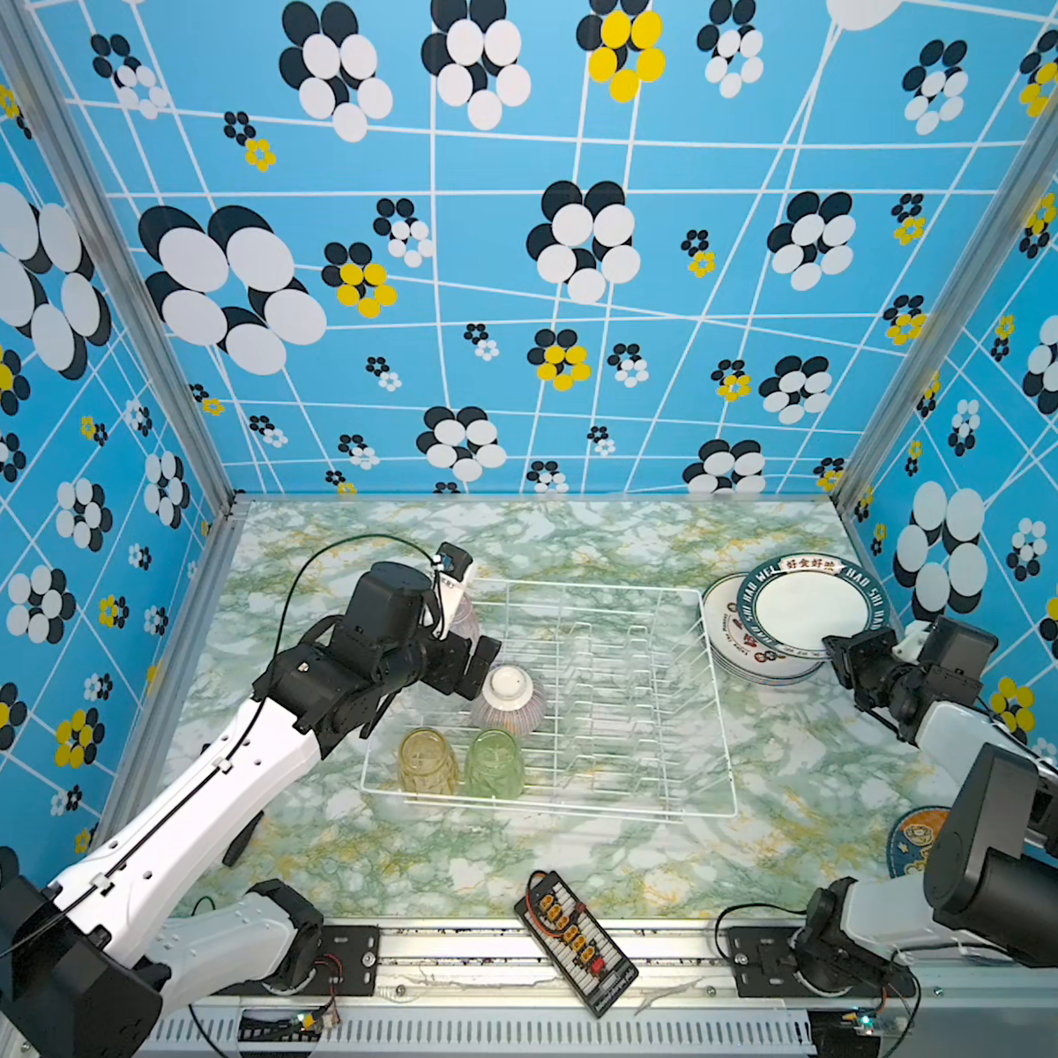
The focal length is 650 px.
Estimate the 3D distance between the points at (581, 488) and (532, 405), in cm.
21.9
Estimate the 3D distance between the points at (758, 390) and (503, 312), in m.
0.454
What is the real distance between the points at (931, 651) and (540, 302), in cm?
68.7
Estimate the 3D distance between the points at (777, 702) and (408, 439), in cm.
74.6
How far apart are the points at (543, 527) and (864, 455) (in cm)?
58.5
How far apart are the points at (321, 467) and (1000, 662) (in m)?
1.113
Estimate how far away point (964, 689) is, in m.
0.694
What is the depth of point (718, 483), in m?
1.248
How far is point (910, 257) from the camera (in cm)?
90.8
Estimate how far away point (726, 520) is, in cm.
119.6
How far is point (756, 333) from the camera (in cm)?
100.8
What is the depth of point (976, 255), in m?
0.885
